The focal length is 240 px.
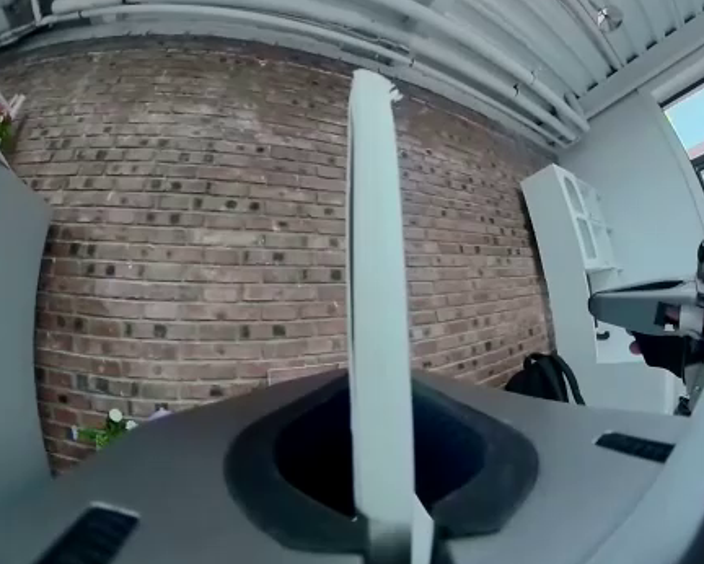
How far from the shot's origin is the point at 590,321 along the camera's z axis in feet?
3.162

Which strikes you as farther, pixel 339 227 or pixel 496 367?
pixel 496 367

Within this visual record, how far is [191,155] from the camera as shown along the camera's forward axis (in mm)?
744

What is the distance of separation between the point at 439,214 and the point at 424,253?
0.230 metres

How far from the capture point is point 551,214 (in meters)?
1.133

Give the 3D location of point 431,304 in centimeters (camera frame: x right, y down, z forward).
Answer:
(32.2, 9.5, 98.2)

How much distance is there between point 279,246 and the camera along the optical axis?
2.676 feet

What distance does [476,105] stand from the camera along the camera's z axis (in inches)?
54.40

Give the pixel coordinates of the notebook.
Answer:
(375, 318)

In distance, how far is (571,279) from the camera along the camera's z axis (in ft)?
3.486

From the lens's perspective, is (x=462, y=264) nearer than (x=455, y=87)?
Yes

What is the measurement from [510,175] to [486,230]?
2.056ft

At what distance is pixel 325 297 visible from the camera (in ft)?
2.763

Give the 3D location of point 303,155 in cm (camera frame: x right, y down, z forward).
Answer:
(-19.9, -49.3, 89.2)

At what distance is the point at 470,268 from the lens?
1.091 metres

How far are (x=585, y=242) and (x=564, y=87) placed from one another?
66.36 inches

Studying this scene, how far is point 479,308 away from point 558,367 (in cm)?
43.7

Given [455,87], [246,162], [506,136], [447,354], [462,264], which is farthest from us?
[506,136]
